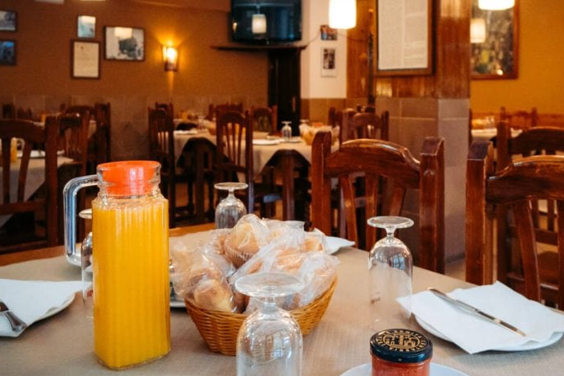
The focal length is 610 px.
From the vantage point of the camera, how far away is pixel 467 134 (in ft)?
13.8

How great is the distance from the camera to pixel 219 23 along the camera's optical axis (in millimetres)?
9783

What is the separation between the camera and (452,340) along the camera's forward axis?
0.88 metres

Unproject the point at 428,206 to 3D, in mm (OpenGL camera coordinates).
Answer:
(356, -44, -1459)

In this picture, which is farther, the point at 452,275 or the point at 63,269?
the point at 452,275

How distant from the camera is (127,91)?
9.13 meters

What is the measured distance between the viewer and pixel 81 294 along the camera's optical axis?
45.0 inches

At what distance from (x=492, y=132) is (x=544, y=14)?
2373 mm

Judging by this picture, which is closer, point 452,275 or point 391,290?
point 391,290

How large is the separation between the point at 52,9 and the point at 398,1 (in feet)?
19.1

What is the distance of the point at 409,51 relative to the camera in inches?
165

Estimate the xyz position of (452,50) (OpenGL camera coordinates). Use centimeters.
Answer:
(116, 94, -407)

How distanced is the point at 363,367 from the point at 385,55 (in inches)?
153

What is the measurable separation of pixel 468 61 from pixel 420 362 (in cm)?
385

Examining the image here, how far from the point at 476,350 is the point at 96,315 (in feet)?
1.74

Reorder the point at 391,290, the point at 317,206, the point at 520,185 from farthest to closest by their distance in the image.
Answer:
the point at 317,206, the point at 520,185, the point at 391,290

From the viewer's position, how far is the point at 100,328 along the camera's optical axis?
829 millimetres

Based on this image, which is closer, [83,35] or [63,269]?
[63,269]

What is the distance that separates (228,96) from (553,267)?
8215mm

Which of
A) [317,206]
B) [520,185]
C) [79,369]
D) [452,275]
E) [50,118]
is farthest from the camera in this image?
[452,275]

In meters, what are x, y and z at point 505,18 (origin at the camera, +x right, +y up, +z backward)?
(2.96, 2.25, -7.87)

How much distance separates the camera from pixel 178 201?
23.0 feet

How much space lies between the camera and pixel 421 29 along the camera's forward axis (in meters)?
4.09
